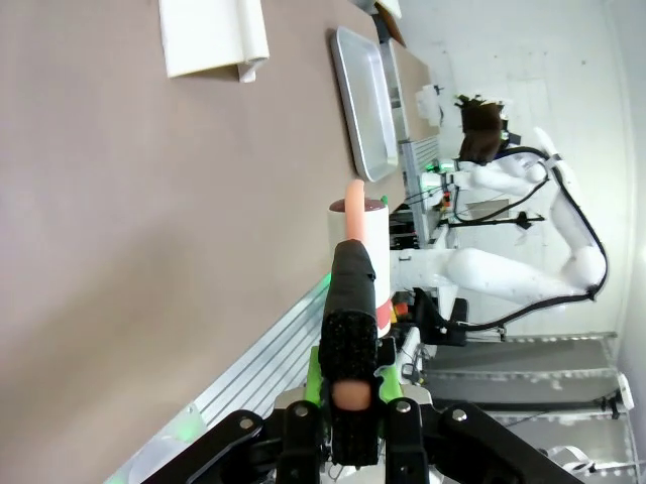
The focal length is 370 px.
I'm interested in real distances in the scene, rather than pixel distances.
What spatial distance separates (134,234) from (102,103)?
0.13 metres

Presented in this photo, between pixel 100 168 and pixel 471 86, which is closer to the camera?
pixel 100 168

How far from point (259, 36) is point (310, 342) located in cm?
69.5

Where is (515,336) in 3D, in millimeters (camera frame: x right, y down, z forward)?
(2311, 1070, 3921)

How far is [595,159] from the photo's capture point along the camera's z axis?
9.441 ft

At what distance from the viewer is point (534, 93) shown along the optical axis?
2980 mm

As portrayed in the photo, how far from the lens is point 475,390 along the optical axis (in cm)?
330.2

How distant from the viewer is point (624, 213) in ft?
9.35

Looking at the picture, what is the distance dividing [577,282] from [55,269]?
3.276ft

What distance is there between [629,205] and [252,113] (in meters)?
3.97

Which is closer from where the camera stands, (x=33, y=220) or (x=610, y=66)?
(x=33, y=220)

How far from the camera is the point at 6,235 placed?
0.659ft

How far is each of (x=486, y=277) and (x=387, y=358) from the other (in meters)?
0.81

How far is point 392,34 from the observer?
3206 mm

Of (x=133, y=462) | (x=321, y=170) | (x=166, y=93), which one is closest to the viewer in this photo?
(x=166, y=93)

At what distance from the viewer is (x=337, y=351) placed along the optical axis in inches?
4.59

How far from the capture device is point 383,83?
95.0 cm

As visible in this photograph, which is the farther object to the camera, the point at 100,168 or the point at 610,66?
the point at 610,66

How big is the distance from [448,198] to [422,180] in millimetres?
225

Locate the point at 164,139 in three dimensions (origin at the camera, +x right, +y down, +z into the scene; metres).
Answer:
(-0.165, -0.111, 0.344)

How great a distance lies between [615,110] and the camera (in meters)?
2.59

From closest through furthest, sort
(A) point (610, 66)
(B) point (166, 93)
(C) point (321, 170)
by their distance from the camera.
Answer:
(B) point (166, 93) → (C) point (321, 170) → (A) point (610, 66)

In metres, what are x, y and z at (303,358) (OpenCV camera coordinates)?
(-0.047, 0.260, 0.833)
